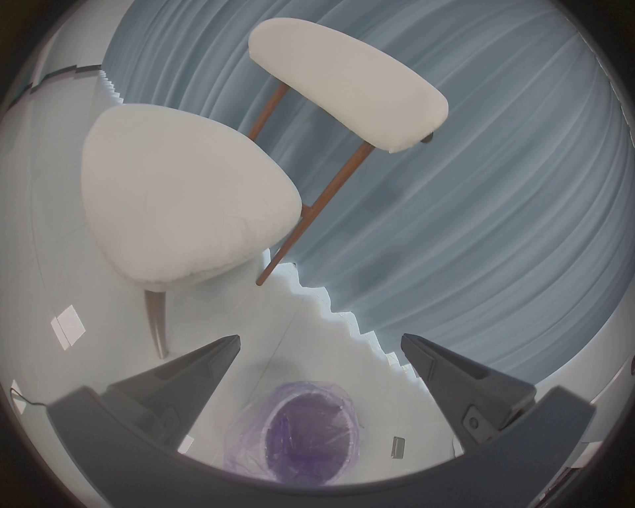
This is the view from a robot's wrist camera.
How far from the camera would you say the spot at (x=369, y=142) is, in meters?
roughly 0.28 meters
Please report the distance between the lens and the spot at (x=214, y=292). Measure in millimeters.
roughly 523 millimeters
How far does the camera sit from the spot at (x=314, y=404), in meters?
roughly 0.31 meters
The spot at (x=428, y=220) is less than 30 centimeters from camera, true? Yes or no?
no
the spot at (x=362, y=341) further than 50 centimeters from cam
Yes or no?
yes
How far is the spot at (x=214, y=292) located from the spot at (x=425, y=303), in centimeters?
roughly 81 centimeters
